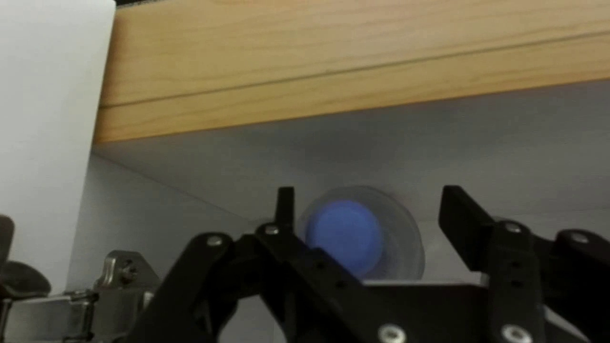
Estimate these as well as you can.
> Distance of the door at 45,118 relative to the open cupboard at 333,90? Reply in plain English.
The Euclidean distance from the open cupboard at 333,90 to the door at 45,118 measures 10 cm.
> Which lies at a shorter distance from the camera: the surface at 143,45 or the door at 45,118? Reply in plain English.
Of the surface at 143,45 and the door at 45,118, the one in front from the camera's view is the door at 45,118.
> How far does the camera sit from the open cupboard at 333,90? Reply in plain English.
The camera is separated from the open cupboard at 333,90 by 13 cm.
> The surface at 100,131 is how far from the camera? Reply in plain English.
As far as I can tell, the surface at 100,131 is 14 cm from the camera.
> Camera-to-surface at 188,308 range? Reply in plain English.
In this image, the depth of the surface at 188,308 is roughly 8 cm.
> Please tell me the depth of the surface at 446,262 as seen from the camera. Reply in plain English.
The surface at 446,262 sits 36 cm from the camera.
